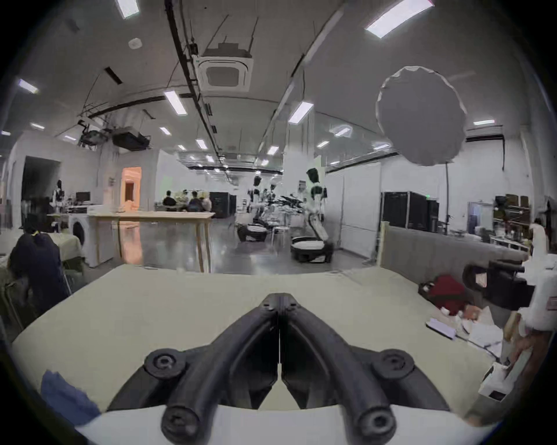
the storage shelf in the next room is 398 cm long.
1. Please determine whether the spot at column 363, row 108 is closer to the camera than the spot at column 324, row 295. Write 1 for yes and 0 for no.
0
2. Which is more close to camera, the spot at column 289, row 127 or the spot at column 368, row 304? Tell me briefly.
Should be the spot at column 368, row 304.
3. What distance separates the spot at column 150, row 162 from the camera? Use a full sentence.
The camera is 5.08 m from the spot at column 150, row 162.
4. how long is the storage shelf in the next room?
it's 398 cm long.
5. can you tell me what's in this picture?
it's a wide fisheye view of a big indoor workspace with robots and tables, with black gripper fingers over a pale covered surface up front.
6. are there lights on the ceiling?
yes, there are several bright lights on the ceiling.
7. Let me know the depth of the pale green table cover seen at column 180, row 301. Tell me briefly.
Depth: 0.60 m.
